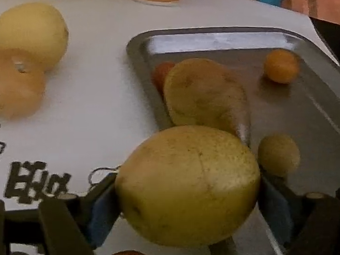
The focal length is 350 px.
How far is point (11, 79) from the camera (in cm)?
19.5
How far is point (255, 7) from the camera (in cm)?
49.1
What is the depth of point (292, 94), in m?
0.31
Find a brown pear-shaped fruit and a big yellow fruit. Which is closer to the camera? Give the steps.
Brown pear-shaped fruit: pixel (206, 99), depth ≈ 20.9 cm
Big yellow fruit: pixel (188, 186), depth ≈ 11.4 cm
Compare the depths: 11.4 < 20.9
Closer: big yellow fruit
